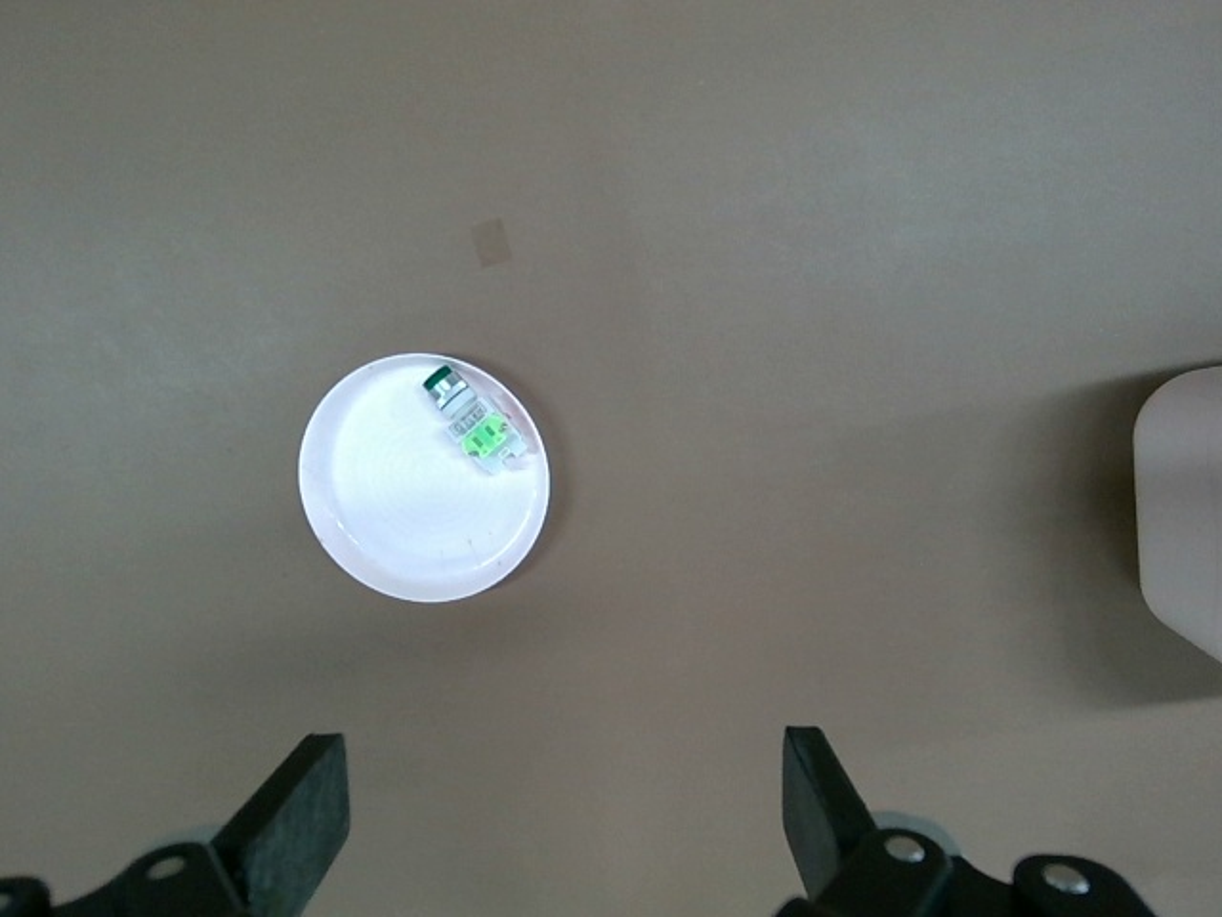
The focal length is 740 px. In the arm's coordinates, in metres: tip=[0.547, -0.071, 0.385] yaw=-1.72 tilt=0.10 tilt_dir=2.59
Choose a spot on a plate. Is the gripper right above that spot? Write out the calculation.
Plate: at (413, 520)
Spot straight below the gripper: (623, 457)
Gap right in the image: about -0.160 m
Gap up in the image: about -0.046 m
Image right, in the arm's axes = (cos(yaw), sin(yaw)) = (cos(-1.72), sin(-1.72)) = (-0.149, -0.989)
Image up, in the arm's axes = (-sin(yaw), cos(yaw)) = (0.989, -0.149)
Move = gap right * image right + gap up * image up = -0.160 * (-0.149, -0.989) + (-0.046) * (0.989, -0.149) = (-0.022, 0.165) m
Goal = tip + move = (0.547, -0.071) + (-0.022, 0.165) = (0.525, 0.094) m
Distance to move = sqrt((-0.022)^2 + 0.165^2) = 0.166 m
Lined up (within 0.02 m)? 0.166 >= 0.02, so no
